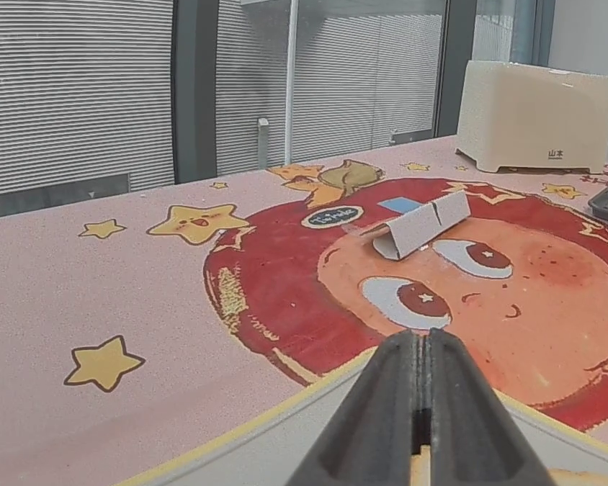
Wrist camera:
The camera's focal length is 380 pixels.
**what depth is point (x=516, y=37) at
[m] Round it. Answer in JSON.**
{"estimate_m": 1.91}

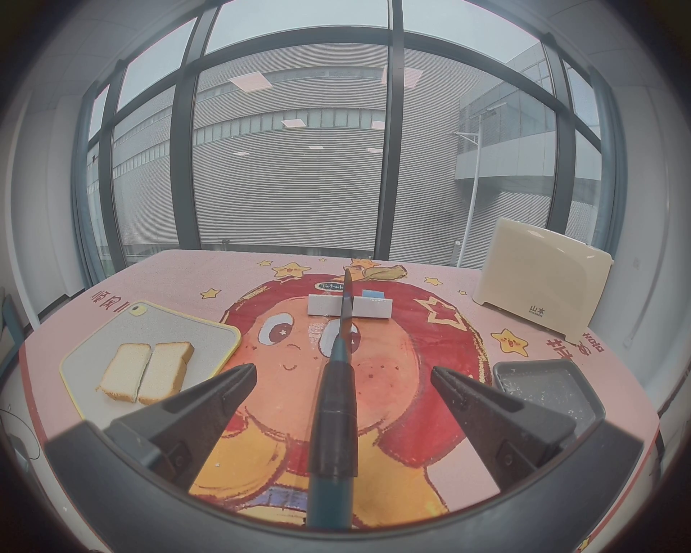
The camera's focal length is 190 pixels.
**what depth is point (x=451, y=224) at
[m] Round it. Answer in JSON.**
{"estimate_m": 1.12}

